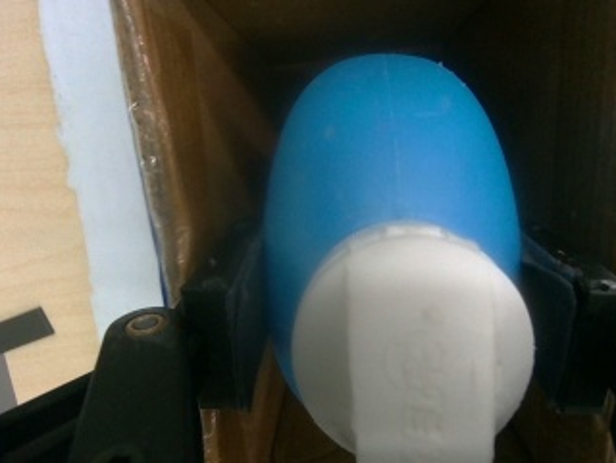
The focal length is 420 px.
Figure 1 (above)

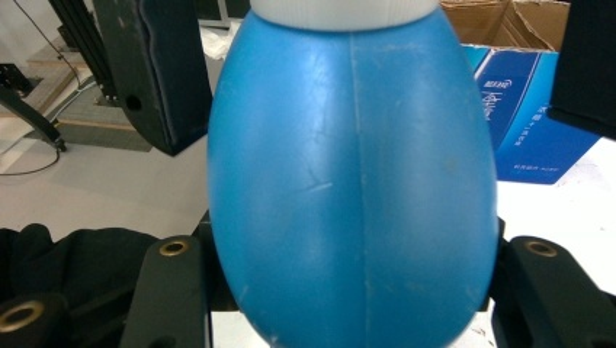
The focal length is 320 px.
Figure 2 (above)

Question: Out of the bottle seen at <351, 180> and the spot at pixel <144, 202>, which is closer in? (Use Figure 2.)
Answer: the bottle seen at <351, 180>

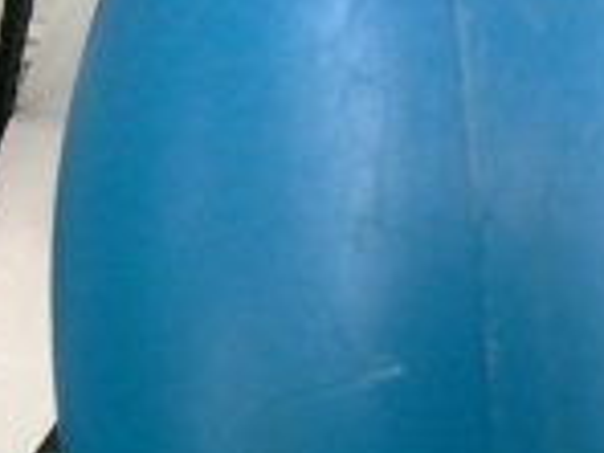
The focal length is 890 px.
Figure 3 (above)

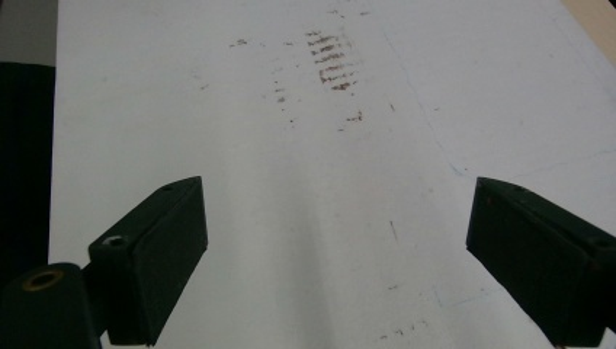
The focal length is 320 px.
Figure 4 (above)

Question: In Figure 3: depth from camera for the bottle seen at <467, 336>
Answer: That's 5.4 centimeters.

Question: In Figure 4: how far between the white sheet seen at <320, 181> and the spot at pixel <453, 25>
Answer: Looks like 21.8 centimeters.

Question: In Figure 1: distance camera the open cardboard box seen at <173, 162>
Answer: Its depth is about 9.0 centimeters.

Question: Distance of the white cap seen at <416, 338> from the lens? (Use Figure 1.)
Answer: Close to 5.4 centimeters.

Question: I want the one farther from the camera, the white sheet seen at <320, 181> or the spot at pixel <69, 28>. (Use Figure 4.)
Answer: That would be the spot at pixel <69, 28>.

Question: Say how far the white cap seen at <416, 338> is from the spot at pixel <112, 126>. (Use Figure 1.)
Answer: approx 25.2 centimeters

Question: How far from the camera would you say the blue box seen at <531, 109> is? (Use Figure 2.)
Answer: The depth is 29.2 centimeters.

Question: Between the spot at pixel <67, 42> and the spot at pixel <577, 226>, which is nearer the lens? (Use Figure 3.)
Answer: The spot at pixel <577, 226> is closest.

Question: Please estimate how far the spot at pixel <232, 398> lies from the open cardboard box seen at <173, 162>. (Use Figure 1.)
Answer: Looks like 4.8 centimeters.

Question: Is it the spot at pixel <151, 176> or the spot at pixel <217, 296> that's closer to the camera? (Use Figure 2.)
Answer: The spot at pixel <217, 296>, by the look of it.

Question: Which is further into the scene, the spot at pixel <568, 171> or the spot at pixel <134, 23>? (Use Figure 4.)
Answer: Probably the spot at pixel <134, 23>.

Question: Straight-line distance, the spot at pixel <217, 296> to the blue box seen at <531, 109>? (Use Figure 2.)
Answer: Just about 32.7 centimeters.

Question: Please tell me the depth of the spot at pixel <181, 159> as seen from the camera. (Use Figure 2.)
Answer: Around 129.2 centimeters.

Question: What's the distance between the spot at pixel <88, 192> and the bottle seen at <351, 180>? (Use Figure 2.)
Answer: ~142.3 centimeters

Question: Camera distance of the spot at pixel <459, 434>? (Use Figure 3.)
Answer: 5.4 centimeters, roughly.

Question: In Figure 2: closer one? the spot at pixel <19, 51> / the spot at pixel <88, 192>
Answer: The spot at pixel <88, 192>, I think.

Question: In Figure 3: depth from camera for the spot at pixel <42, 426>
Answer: 24.9 centimeters, roughly.

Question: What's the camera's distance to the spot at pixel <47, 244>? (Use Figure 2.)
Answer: 40.7 centimeters.

